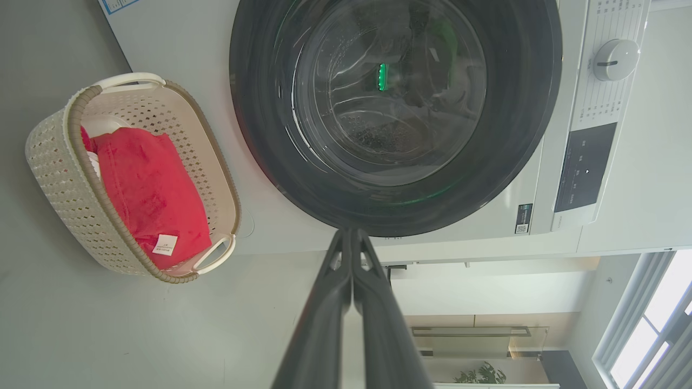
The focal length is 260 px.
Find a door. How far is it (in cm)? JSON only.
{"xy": [394, 114], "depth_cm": 46.6}
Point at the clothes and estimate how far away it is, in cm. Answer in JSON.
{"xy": [146, 183], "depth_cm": 34.2}
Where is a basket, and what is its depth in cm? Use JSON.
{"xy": [59, 162], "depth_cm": 26.7}
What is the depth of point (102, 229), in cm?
29.7
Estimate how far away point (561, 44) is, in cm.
31.1
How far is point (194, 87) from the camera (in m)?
0.437
